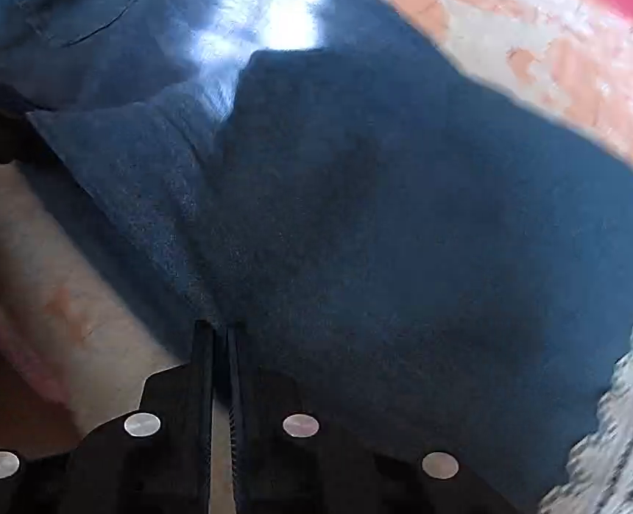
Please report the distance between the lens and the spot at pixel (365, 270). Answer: 14.4 cm
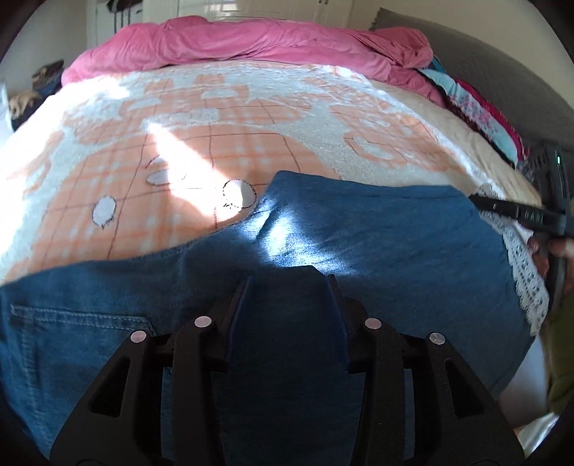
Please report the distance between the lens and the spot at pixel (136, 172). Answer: 16.2 cm
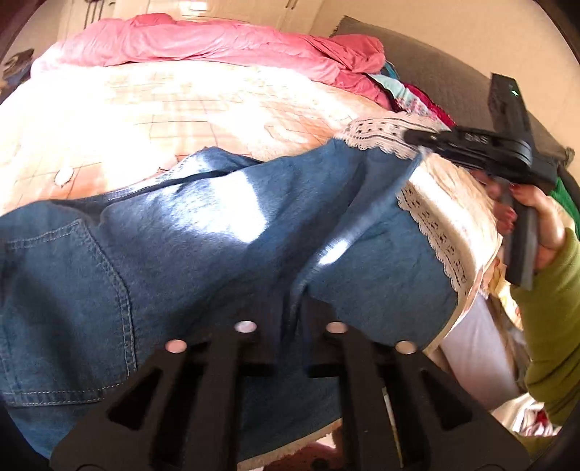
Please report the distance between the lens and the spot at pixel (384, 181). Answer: 16.5 cm
